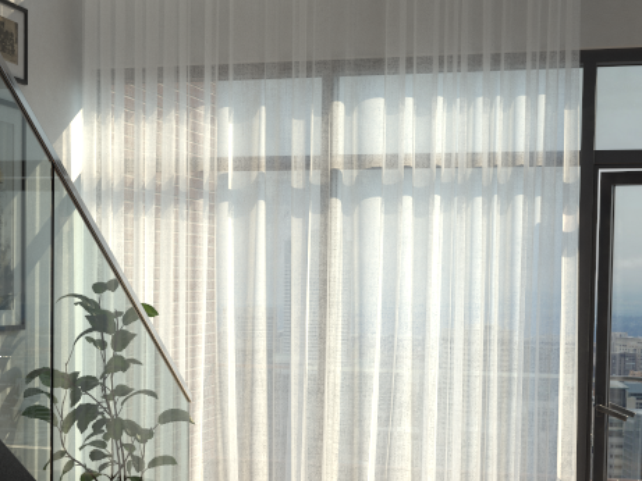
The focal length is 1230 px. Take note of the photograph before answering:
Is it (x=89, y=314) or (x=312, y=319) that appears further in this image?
(x=312, y=319)

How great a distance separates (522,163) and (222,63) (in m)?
1.48

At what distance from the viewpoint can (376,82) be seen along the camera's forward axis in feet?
18.8

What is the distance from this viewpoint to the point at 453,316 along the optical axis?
5.59 meters

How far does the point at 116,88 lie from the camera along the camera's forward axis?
587cm

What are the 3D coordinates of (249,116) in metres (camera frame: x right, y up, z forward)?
(-0.33, 0.57, 5.72)

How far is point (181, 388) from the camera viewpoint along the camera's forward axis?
4150mm

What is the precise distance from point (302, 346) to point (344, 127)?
1.01m

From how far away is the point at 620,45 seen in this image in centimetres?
550

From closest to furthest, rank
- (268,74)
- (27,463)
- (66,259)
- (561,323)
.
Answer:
(27,463), (66,259), (561,323), (268,74)

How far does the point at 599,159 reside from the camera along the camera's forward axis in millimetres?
5566

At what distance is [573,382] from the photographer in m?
5.31

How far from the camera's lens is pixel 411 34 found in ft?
18.7

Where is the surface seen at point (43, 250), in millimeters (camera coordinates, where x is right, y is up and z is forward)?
(-717, -27, 3178)

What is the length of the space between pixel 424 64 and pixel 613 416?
180 centimetres

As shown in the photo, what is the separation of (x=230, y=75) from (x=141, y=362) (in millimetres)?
2216

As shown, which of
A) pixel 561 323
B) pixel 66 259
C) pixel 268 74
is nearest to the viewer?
pixel 66 259

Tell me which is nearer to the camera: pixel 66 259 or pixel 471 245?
pixel 66 259

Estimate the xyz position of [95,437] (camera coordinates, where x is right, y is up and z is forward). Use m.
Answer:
(-0.64, -0.56, 3.47)

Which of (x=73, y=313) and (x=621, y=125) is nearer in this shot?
(x=73, y=313)

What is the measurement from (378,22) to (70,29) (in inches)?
57.9

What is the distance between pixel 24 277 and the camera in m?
3.07

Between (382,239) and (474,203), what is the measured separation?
1.44 ft
